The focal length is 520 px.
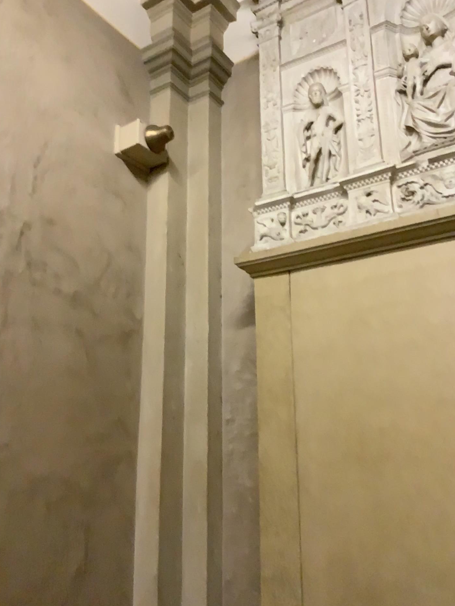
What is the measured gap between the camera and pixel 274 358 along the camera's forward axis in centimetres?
275

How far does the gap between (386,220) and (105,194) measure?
1.63 m

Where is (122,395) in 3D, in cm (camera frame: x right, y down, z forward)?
(-60, 53, 297)

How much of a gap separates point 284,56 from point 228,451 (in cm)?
245

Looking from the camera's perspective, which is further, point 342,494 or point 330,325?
point 330,325

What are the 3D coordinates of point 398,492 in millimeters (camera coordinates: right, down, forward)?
(751, 832, 2286)

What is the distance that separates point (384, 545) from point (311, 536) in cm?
35

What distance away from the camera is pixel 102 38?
3.27 metres

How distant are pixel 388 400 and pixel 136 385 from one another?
1.42 meters

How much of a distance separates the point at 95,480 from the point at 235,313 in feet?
4.13

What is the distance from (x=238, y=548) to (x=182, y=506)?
0.39 meters

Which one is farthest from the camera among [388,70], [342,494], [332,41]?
[332,41]

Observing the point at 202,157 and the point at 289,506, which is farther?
the point at 202,157

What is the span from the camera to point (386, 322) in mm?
2479

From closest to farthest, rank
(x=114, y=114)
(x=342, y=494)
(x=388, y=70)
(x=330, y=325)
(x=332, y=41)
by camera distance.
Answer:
(x=342, y=494), (x=330, y=325), (x=388, y=70), (x=332, y=41), (x=114, y=114)

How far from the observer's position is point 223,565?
9.47 ft

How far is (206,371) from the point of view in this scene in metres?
3.14

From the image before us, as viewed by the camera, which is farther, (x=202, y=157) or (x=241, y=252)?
(x=202, y=157)

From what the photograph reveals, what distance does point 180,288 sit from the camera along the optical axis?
322 cm

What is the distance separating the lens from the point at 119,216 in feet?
10.4

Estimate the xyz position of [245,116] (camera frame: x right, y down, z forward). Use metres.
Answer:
(0.13, -1.29, 3.61)

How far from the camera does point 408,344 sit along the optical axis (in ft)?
7.86

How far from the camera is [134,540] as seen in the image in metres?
2.83
